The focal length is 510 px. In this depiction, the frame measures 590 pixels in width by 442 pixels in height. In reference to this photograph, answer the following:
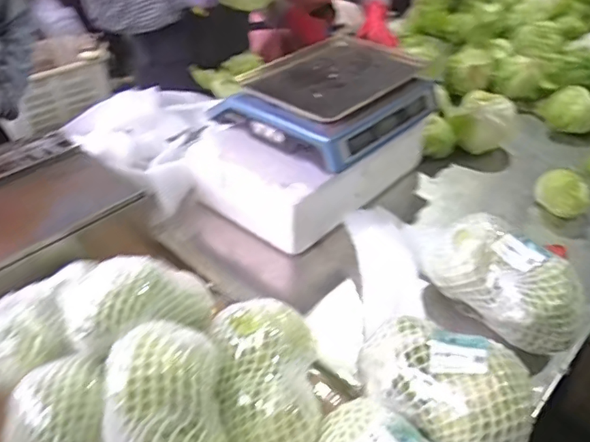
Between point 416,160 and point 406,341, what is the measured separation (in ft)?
1.872

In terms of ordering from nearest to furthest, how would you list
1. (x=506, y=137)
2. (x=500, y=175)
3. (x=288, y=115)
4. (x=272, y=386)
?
(x=272, y=386)
(x=288, y=115)
(x=500, y=175)
(x=506, y=137)

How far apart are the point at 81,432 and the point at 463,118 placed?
92.6 centimetres

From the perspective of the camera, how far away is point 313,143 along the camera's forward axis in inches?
32.83

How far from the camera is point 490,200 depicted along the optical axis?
3.462ft

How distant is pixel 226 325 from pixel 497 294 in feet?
1.225

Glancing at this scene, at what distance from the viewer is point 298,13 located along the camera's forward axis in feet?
5.138

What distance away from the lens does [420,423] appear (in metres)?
0.573

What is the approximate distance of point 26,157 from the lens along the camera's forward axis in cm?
88.1

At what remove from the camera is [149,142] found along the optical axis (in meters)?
1.040

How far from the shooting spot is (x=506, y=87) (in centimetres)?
133.7

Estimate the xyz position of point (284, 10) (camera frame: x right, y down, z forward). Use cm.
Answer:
(-3.0, -62.0, 149.6)

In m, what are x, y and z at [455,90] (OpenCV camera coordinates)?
(0.428, -0.350, 1.365)

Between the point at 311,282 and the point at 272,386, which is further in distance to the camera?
the point at 311,282

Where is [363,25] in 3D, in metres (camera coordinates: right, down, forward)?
(0.225, -0.639, 1.665)

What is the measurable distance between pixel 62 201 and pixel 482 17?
143.8 centimetres

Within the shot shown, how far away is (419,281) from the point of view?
0.826 meters

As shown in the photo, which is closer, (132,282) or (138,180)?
(132,282)

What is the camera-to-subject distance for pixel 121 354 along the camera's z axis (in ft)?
1.820

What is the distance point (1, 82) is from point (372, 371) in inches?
37.71

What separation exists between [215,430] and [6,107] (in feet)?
2.938

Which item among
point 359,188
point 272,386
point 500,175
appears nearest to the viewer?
point 272,386

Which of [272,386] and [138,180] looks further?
[138,180]
